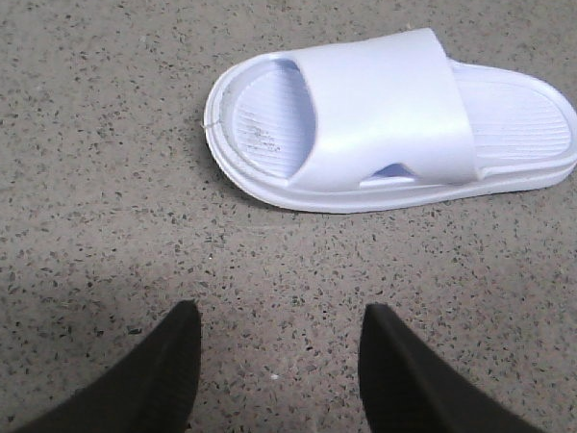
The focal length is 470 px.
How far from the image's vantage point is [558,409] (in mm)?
250

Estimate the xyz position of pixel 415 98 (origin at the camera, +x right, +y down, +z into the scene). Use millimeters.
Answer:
(62, -58, 232)

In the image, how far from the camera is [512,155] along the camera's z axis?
0.275m

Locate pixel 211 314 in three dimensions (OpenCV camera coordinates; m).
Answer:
(-0.035, 0.044, 0.218)

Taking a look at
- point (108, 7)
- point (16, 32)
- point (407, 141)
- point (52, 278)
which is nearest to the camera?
point (52, 278)

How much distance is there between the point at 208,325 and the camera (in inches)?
8.48

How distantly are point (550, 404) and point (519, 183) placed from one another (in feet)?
0.395

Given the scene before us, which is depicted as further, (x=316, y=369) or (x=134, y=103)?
(x=134, y=103)

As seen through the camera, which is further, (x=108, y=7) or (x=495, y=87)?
(x=495, y=87)

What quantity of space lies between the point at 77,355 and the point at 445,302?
180mm

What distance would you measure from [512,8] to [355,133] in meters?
0.253

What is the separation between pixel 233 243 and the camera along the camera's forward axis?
0.768ft

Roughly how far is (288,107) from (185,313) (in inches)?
6.89

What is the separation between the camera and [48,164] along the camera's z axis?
223 millimetres

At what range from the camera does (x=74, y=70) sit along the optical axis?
24.7cm

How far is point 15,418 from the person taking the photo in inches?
7.14

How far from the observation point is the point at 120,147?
0.779 feet

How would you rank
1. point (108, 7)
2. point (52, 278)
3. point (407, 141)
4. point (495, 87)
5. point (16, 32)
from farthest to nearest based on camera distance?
point (495, 87), point (108, 7), point (16, 32), point (407, 141), point (52, 278)

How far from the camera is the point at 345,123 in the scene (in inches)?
8.87

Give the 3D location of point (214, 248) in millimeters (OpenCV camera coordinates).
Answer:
(-36, 16, 230)

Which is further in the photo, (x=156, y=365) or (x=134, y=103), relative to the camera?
(x=134, y=103)

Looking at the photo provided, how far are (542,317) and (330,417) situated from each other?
13.9cm

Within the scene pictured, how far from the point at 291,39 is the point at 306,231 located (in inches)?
5.18
